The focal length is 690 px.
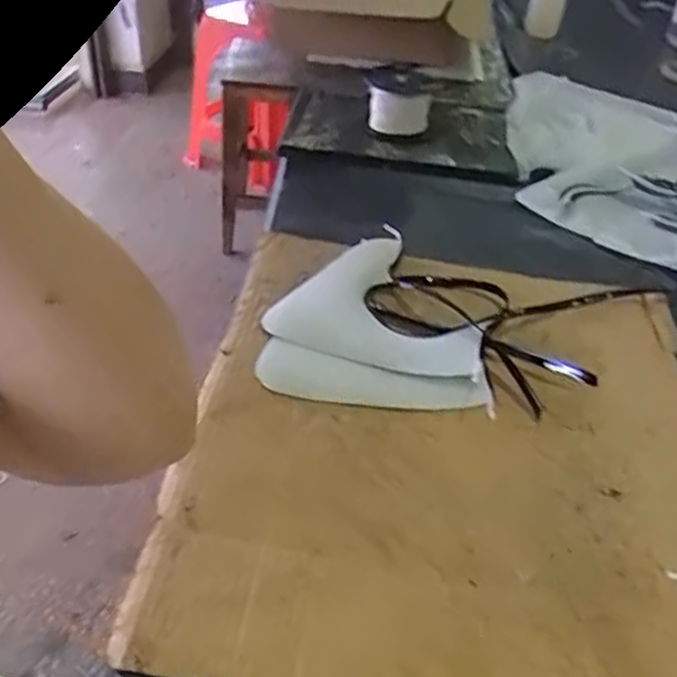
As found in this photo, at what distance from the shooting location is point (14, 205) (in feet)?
0.512

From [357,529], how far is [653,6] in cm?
142.0

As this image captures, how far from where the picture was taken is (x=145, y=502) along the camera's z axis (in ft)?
3.997

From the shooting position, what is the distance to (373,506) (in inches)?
16.52

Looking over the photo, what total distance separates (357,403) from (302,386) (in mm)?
42

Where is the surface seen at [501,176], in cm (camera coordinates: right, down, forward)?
(18.2, -18.0, 76.6)

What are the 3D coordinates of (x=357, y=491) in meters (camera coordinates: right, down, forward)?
(0.012, 0.095, 0.427)

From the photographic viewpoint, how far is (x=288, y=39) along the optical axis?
1637 mm

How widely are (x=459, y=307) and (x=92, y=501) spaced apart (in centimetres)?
91.9

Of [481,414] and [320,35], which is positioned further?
[320,35]

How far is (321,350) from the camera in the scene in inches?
20.42

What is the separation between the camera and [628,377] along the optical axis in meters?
0.535

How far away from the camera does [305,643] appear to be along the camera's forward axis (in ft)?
1.147

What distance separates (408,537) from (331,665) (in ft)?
0.294

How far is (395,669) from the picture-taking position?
0.342 meters

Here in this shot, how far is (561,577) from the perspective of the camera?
0.397 m

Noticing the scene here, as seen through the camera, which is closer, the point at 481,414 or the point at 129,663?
the point at 129,663

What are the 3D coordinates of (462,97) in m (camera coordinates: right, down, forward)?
(0.171, -0.331, 0.944)

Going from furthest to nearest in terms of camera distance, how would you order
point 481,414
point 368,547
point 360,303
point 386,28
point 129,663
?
point 386,28 > point 360,303 > point 481,414 > point 368,547 > point 129,663

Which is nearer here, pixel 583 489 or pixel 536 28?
pixel 583 489

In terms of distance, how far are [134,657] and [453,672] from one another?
158 millimetres

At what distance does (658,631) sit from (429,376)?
8.53 inches

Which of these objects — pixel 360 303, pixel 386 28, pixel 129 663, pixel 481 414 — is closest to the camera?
pixel 129 663
